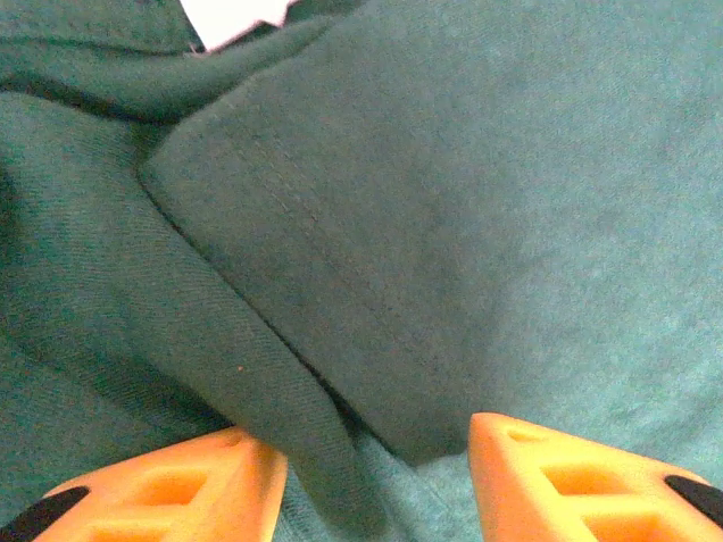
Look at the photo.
How far away from the viewer does the green t-shirt at <453, 226> sit? [m] Answer: About 0.099 m
How far back from the lens is the surface at <649, 126>? [m] Answer: About 0.113 m
For this photo, is the surface at <41, 186> or the surface at <460, 355> closer to the camera? Answer: The surface at <41, 186>
